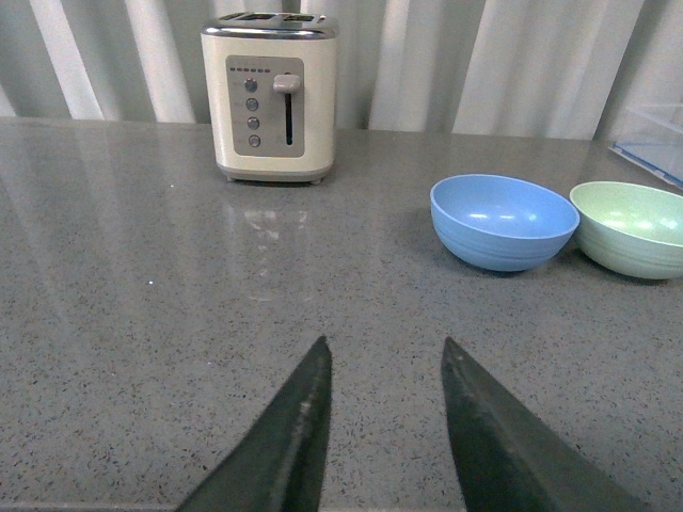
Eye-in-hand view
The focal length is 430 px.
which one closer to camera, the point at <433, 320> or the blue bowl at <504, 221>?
the point at <433, 320>
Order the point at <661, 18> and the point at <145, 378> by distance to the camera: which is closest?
the point at <145, 378>
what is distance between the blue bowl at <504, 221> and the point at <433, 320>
approximately 17.4 cm
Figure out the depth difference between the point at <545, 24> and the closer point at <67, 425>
approximately 44.7 cm
